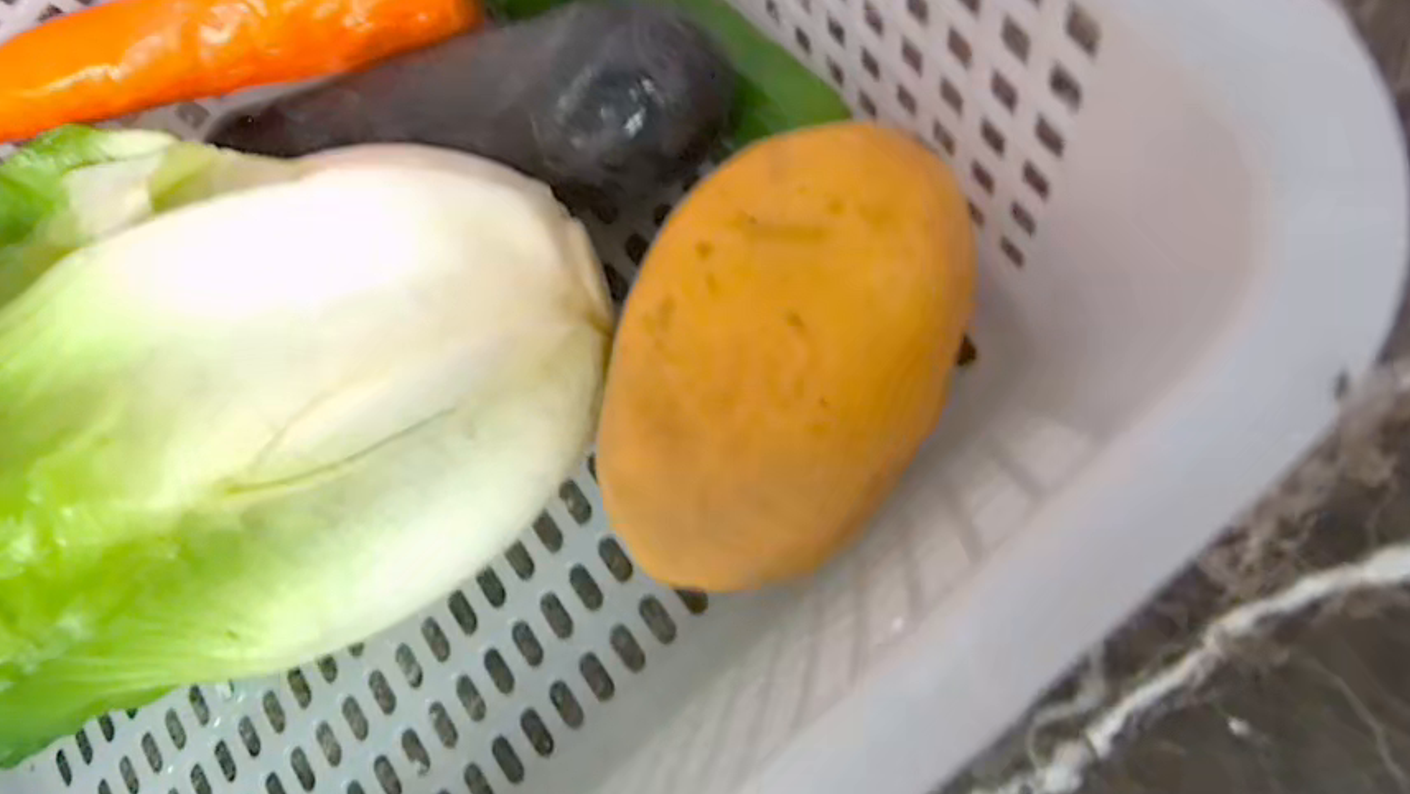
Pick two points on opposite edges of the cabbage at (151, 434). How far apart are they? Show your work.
Real span: about 12.4 cm
Edges: (43, 138), (242, 680)
Span in pixels = sqrt((242 - 43)^2 + (680 - 138)^2) = 577 px
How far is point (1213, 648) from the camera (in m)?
0.21
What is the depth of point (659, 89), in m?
0.23
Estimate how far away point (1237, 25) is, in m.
0.13
